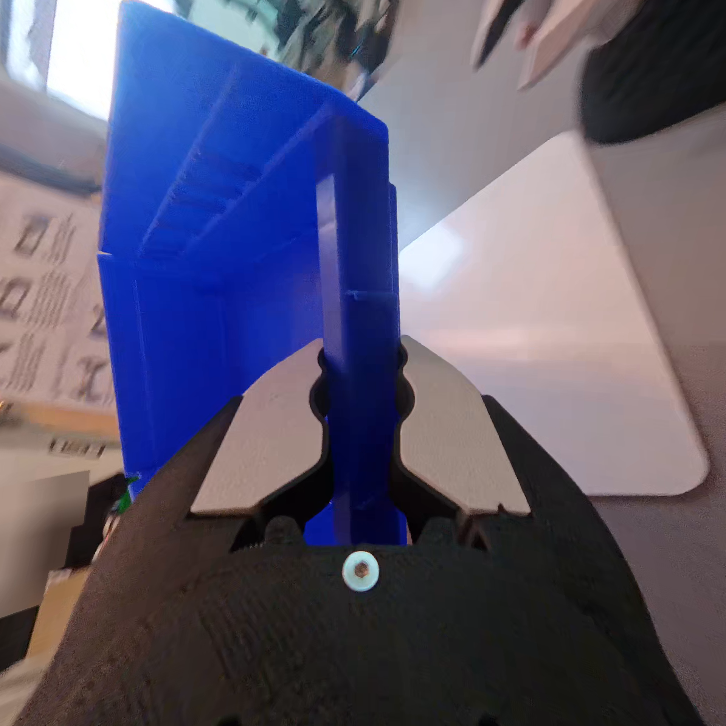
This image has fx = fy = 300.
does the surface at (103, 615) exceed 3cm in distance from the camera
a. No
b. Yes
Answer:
b
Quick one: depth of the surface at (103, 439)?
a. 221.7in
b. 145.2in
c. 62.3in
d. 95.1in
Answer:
d
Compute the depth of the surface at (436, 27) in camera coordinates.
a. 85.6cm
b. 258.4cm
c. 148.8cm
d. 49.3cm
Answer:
d
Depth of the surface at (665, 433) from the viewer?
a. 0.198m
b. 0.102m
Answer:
a
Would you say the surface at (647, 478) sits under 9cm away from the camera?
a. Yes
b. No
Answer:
b
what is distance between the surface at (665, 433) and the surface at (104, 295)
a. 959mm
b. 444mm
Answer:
b
